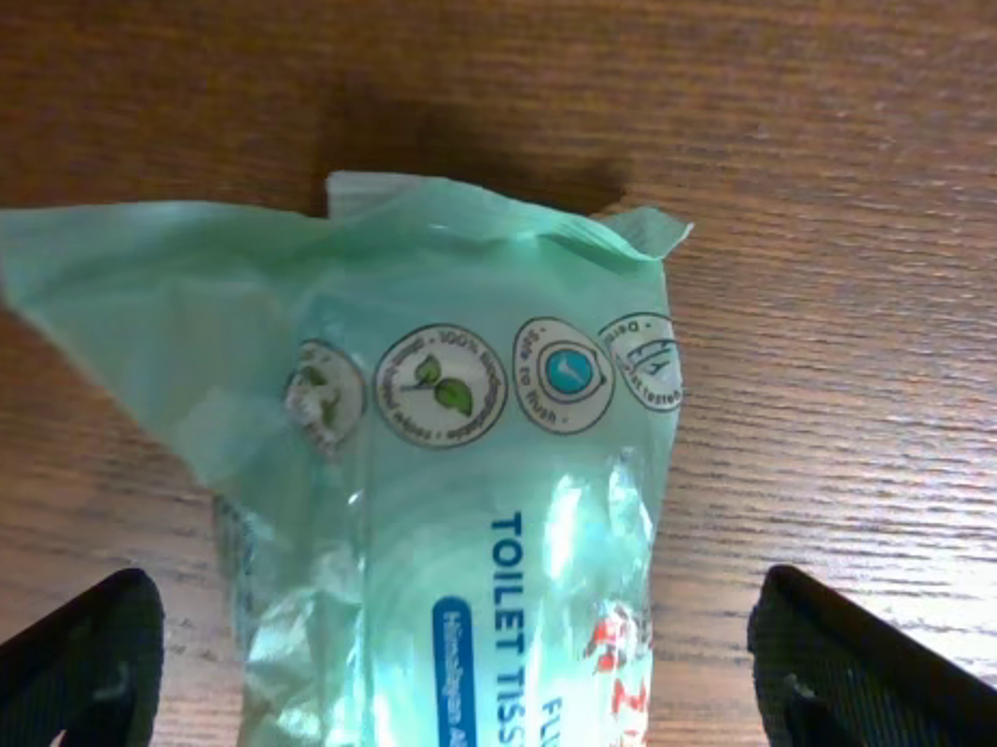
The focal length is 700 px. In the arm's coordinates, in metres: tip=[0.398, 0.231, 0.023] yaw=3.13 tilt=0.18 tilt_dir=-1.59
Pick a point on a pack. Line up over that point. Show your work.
Pack: at (442, 446)
Where the gripper would land: (478, 608)
Error right in the image: about -0.004 m
Error up in the image: about 0.027 m
Image right, in the arm's axes = (cos(yaw), sin(yaw)) = (cos(3.13), sin(3.13)) = (-1.000, 0.012)
Image up, in the arm's axes = (-sin(yaw), cos(yaw)) = (-0.012, -1.000)
Move = error right * image right + error up * image up = -0.004 * (-1.000, 0.012) + 0.027 * (-0.012, -1.000) = (0.004, -0.027) m
Goal = tip + move = (0.398, 0.231) + (0.004, -0.027) = (0.402, 0.204) m
Distance to move = sqrt(0.004^2 + (-0.027)^2) = 0.027 m
Already lined up (within 0.02 m)? 0.027 >= 0.02, so no
